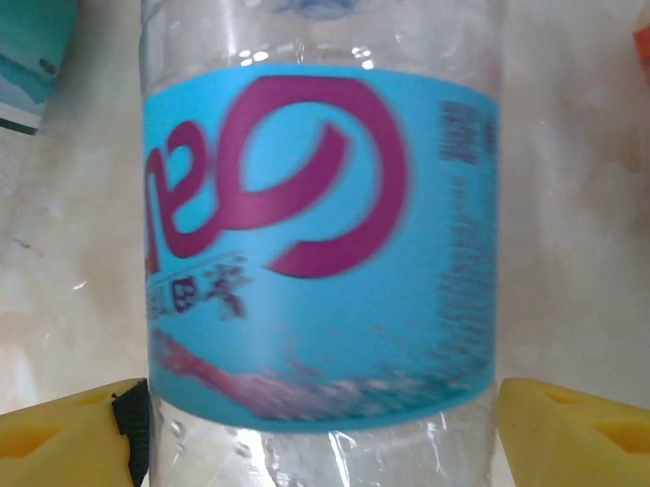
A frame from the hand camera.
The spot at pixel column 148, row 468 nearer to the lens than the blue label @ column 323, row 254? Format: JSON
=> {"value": false}
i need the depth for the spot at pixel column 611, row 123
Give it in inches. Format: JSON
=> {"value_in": 4.5}
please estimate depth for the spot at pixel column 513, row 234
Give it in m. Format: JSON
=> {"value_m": 0.117}
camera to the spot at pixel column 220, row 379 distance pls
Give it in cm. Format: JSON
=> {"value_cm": 5.5}
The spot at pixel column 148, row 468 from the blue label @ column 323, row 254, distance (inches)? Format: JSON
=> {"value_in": 3.0}
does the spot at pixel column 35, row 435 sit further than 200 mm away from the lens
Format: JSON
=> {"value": false}
